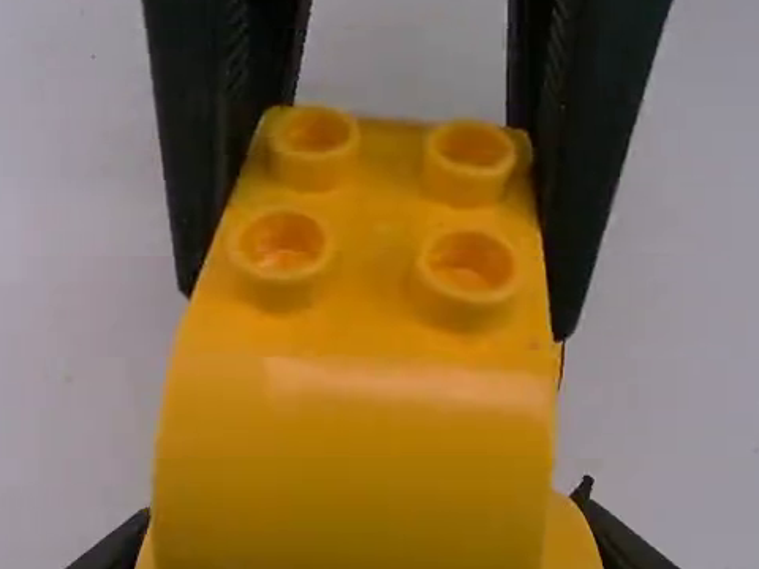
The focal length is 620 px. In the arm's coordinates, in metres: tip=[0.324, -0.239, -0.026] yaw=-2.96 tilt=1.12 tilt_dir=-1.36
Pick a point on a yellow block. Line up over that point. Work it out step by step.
Yellow block: pixel (354, 449)
Going straight down, the gripper lands at: (366, 536)
Error right in the picture ≈ 0.001 m
Error up in the picture ≈ -0.009 m, after correcting for the viewing angle (in raw pixels, the point is above the landing spot)
Picture right, in the arm's axes = (cos(yaw), sin(yaw)) = (cos(-2.96), sin(-2.96)) = (-0.984, -0.181)
Picture up, in the arm's axes = (-sin(yaw), cos(yaw)) = (0.181, -0.984)
Move = error right · picture right + error up · picture up = 0.001 · (-0.984, -0.181) + (-0.009) · (0.181, -0.984) = (-0.003, 0.009) m
New position = tip + move = (0.324, -0.239) + (-0.003, 0.009) = (0.321, -0.230) m
Length of the move = √((-0.003)² + 0.009²) = 0.009 m
Lined up before moving (within 0.02 m)? 0.009 < 0.02, so yes
